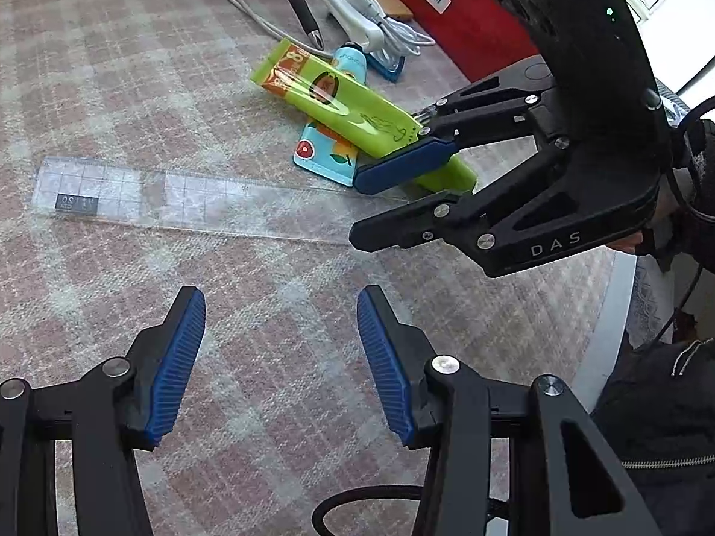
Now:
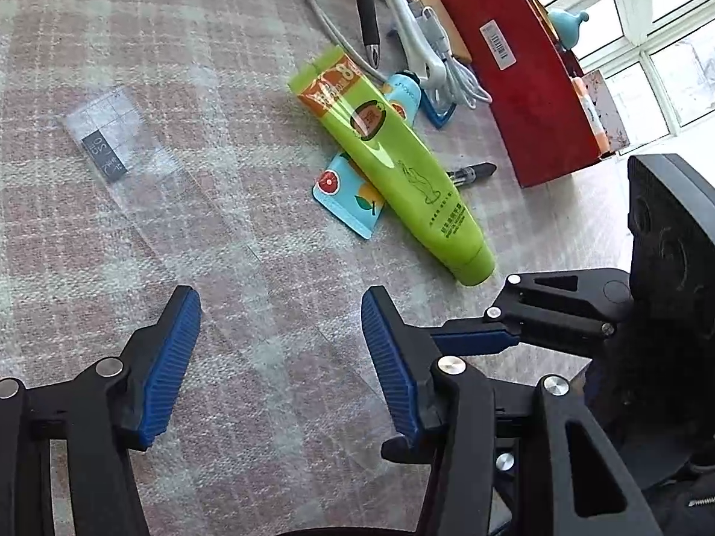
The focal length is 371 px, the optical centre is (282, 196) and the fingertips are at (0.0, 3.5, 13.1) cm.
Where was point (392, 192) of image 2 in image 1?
[362, 139]
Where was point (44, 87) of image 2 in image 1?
[61, 143]
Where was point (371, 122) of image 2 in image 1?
[327, 88]
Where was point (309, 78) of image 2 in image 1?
[267, 70]
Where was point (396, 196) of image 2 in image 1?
[367, 142]
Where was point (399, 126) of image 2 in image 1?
[353, 86]
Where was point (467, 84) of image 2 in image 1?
[407, 36]
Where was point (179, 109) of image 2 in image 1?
[169, 129]
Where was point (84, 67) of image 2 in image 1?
[87, 120]
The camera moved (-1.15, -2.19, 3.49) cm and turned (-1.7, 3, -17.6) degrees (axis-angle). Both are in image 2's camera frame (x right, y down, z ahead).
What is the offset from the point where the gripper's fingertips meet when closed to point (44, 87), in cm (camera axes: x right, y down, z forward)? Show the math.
Match in image 1: (61, 143)
Lens distortion: too large to triangulate
Estimated depth ≈ 11.6 cm
Right of the camera ≈ -9.1 cm
Down from the camera ≈ -4.2 cm
Offset = (right, down, depth) - fingertips = (-9.1, -4.2, 11.6) - (0.0, 3.5, 13.1) = (-9.1, -7.7, -1.5) cm
Is that point where the fingertips would close? no
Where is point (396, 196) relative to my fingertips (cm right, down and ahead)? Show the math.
Match in image 1: (367, 142)
Lens distortion: small
Corrected for the turn = (367, 142) rotated by (1.7, -3, 17.6) degrees = (361, 157)
Disparity in y = 157 - 196 = -39 px
Pixels from centre = 157 - 196 = -39 px
Depth = (focal length * move down - pixels from centre * move ahead) / disparity = (371 * (-2.19) - (-39) * 3.49) / (-39) = (-812.49 - (-136.11)) / (-39) = -676.38 / (-39) = 17.3 cm
Right of the camera ≈ 5.5 cm
Down from the camera ≈ 0.0 cm
Offset = (right, down, depth) - fingertips = (5.5, 0.0, 17.3) - (0.0, 3.5, 13.1) = (5.5, -3.5, 4.2) cm
Is that point where the fingertips would close? no
